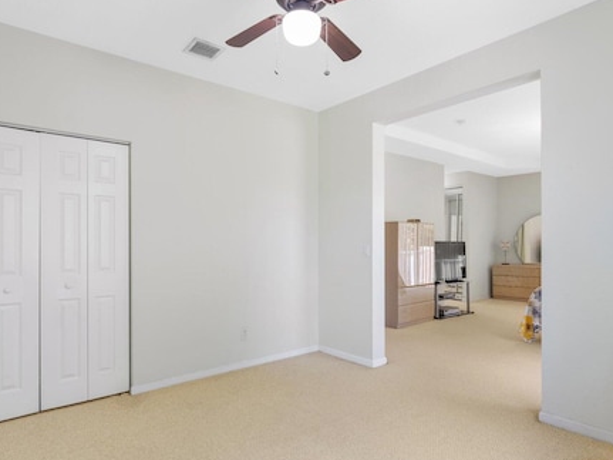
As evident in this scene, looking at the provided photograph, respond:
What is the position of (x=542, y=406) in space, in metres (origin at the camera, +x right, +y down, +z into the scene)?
(1.67, 1.25, 2.79)

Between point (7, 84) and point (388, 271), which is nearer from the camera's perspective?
point (7, 84)

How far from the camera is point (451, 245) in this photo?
24.7 feet

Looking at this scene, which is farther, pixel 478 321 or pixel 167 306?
pixel 478 321

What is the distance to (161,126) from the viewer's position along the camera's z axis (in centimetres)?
360

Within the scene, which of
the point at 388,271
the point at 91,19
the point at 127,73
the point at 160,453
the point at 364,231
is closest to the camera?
the point at 160,453

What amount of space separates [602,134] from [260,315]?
128 inches

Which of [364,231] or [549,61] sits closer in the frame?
[549,61]

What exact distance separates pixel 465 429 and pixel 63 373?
3.00 m

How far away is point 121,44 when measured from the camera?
10.5ft

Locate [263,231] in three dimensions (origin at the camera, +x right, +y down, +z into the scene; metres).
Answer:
(-0.45, 0.02, 4.28)

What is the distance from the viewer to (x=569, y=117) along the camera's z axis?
8.90 feet

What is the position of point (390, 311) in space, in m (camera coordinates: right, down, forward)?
(1.29, 1.24, 6.08)

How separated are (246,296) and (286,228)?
0.88 m

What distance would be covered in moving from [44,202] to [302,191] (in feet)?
8.23

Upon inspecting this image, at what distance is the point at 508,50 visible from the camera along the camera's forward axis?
3.02m

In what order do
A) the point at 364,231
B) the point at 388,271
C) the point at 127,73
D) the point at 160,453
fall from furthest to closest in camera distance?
the point at 388,271
the point at 364,231
the point at 127,73
the point at 160,453

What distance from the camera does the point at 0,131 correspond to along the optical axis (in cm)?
290

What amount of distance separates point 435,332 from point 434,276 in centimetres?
137

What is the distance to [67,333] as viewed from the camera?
123 inches

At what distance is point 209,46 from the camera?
126 inches

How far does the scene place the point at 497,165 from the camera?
7764 mm

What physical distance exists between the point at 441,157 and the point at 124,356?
19.2 feet
